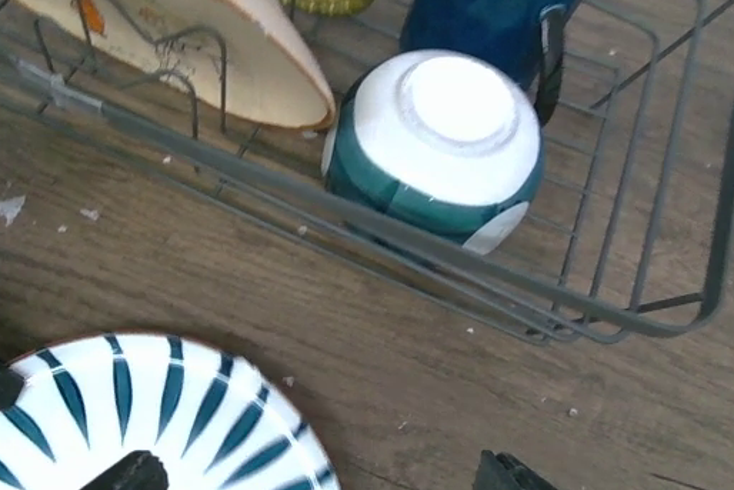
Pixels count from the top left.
In the image, the sideways direction away from the small bowl @ <434, 143> for the gripper is left.
The direction the dark blue mug @ <494, 3> must move sideways to be horizontally centred in the image is left.
the on-screen vertical direction for getting the small bowl @ <434, 143> to the dark blue mug @ <494, 3> is up
